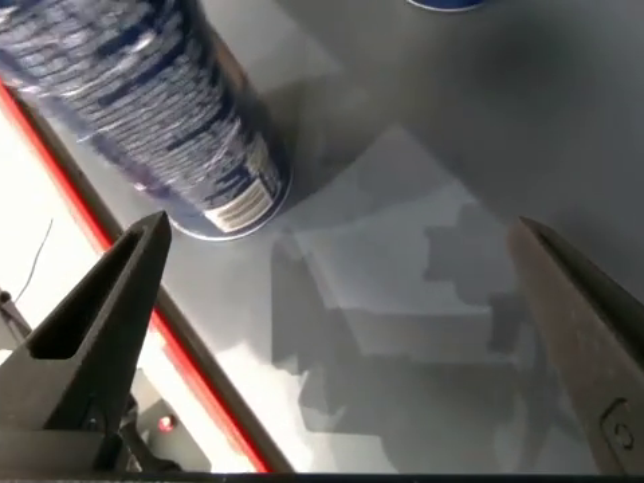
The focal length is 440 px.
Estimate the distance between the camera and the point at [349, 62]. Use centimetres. 23.6 centimetres
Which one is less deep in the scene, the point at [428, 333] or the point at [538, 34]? the point at [428, 333]
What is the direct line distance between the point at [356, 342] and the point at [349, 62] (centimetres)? 14.8 centimetres
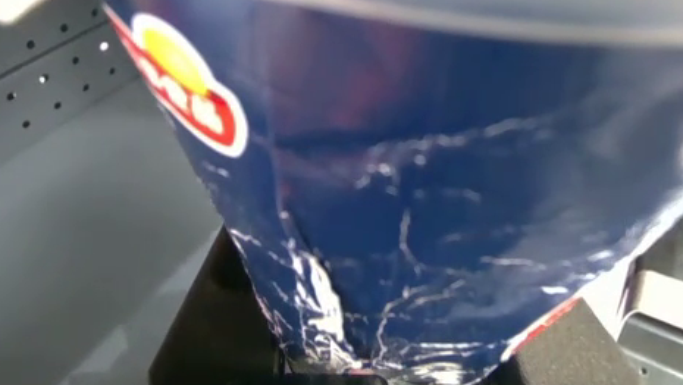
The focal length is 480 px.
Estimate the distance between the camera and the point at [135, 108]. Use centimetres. 36.3 centimetres
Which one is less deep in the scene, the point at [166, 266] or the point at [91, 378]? the point at [91, 378]
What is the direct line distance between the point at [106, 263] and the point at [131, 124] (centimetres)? 12.0 centimetres
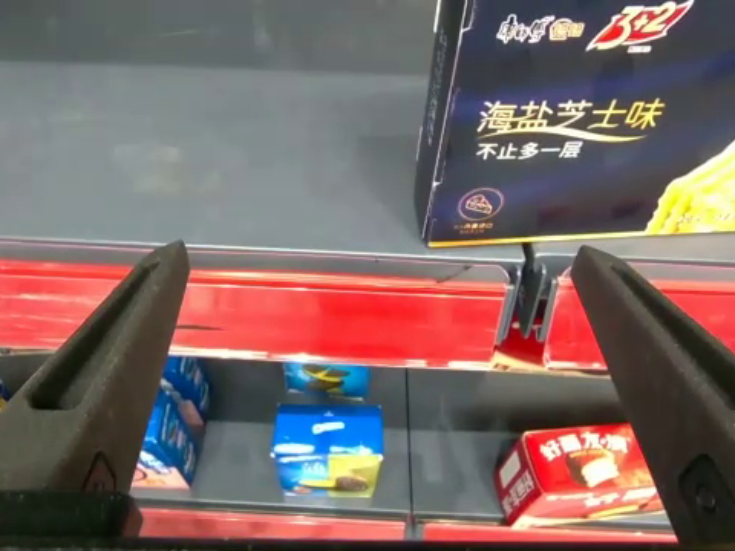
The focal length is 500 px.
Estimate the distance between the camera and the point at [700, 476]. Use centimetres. 8.0 centimetres
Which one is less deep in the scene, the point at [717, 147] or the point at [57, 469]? the point at [57, 469]
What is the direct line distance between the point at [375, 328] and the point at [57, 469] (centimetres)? 15.0 centimetres
